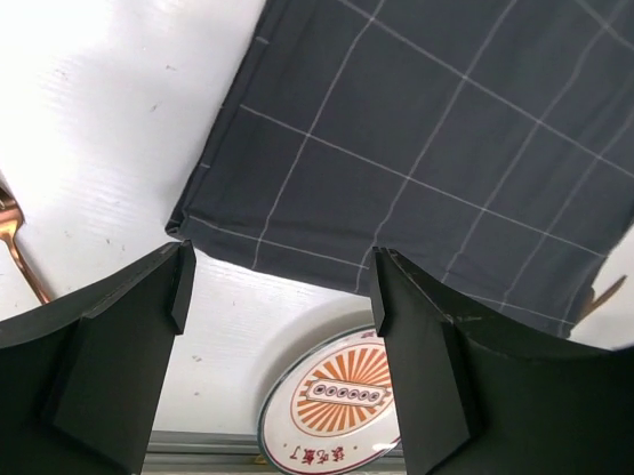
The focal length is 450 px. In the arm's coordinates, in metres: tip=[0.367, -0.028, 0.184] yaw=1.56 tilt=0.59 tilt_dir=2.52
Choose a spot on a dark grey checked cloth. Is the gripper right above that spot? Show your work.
Dark grey checked cloth: pixel (446, 97)
Going straight down, the gripper lands at: (196, 134)
Offset right in the image ≈ 0.192 m
Offset up in the image ≈ 0.013 m
Image right, in the arm's axes = (cos(yaw), sin(yaw)) = (cos(1.56), sin(1.56)) = (0.011, 1.000)
Image up, in the arm's axes = (-sin(yaw), cos(yaw)) = (-1.000, 0.011)
Move = offset right * image right + offset up * image up = 0.192 * (0.011, 1.000) + 0.013 * (-1.000, 0.011) = (-0.011, 0.192) m
New position = tip + move = (0.367, -0.028) + (-0.011, 0.192) = (0.356, 0.164) m
Length of the move = sqrt((-0.011)^2 + 0.192^2) = 0.192 m
Lined up (within 0.02 m)? 0.192 >= 0.02, so no
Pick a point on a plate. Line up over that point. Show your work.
Plate: pixel (328, 420)
Going straight down, the gripper lands at: (196, 134)
Offset right in the image ≈ 0.107 m
Offset up in the image ≈ -0.311 m
Image right, in the arm's axes = (cos(yaw), sin(yaw)) = (cos(1.56), sin(1.56)) = (0.011, 1.000)
Image up, in the arm's axes = (-sin(yaw), cos(yaw)) = (-1.000, 0.011)
Move = offset right * image right + offset up * image up = 0.107 * (0.011, 1.000) + (-0.311) * (-1.000, 0.011) = (0.312, 0.104) m
New position = tip + move = (0.367, -0.028) + (0.312, 0.104) = (0.679, 0.076) m
Length of the move = sqrt(0.312^2 + 0.104^2) = 0.329 m
Lined up before the move (within 0.02 m)? 0.329 >= 0.02, so no
